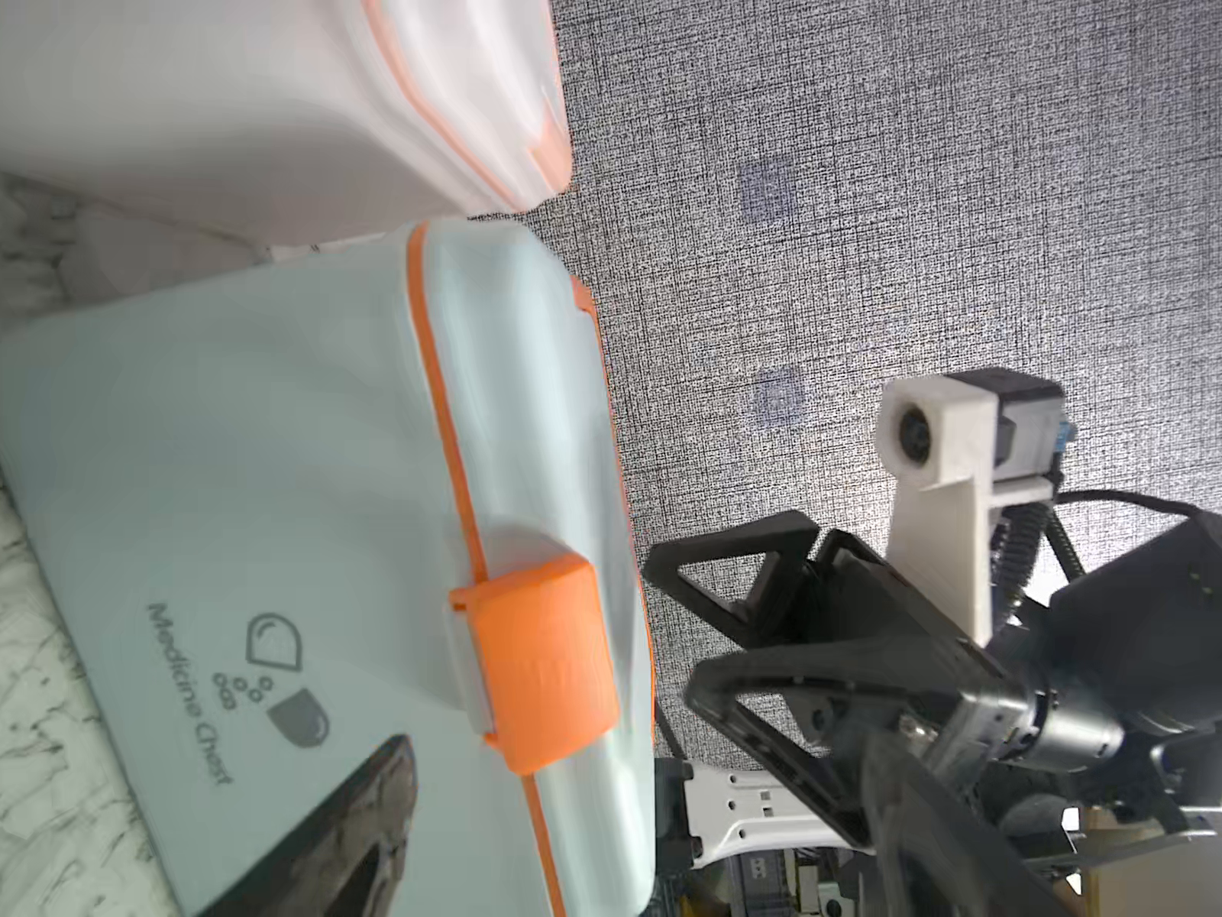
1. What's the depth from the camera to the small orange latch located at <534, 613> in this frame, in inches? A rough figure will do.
5 inches
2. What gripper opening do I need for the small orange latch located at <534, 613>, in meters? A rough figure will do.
0.03 meters
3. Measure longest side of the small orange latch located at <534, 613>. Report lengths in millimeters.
45 millimeters
